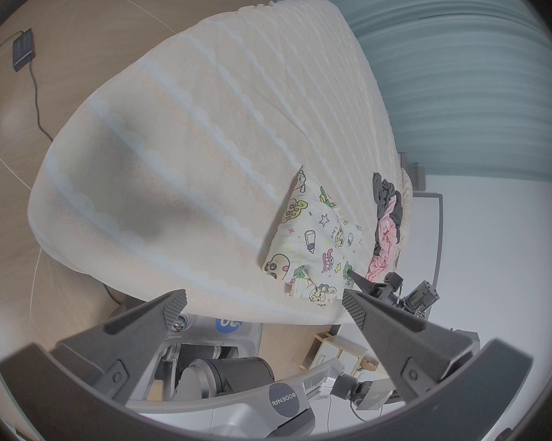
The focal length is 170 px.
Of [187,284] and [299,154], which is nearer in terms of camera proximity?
[187,284]

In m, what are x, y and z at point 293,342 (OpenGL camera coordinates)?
(0.152, -0.955, -1.140)

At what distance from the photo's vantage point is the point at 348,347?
1.202 meters

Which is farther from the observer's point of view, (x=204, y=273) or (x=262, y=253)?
(x=262, y=253)

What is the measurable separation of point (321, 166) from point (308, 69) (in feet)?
0.794

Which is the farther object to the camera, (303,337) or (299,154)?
(303,337)

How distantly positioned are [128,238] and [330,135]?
434 millimetres

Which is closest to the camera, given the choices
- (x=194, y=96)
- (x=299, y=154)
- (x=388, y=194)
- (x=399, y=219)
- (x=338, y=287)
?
(x=194, y=96)

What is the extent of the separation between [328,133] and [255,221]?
0.293 metres

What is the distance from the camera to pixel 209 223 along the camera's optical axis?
186 millimetres

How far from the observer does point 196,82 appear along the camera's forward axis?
0.152 meters

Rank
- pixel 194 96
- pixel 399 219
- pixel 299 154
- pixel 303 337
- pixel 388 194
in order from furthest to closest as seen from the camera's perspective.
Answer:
pixel 303 337 → pixel 399 219 → pixel 388 194 → pixel 299 154 → pixel 194 96

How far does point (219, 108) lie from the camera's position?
0.588 feet

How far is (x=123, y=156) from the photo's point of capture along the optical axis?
11.3 cm

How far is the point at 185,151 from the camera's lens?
15.7 centimetres

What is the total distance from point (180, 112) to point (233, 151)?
0.265ft

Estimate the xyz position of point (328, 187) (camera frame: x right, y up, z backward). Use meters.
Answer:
(0.121, 0.076, -0.375)

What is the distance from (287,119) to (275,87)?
0.200 ft

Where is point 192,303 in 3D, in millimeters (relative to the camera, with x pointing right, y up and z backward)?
(-100, -103, -178)

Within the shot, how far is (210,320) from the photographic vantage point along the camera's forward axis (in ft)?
1.211

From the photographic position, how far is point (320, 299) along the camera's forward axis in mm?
345

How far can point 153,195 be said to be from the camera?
0.458 ft

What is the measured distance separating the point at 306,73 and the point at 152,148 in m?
0.370
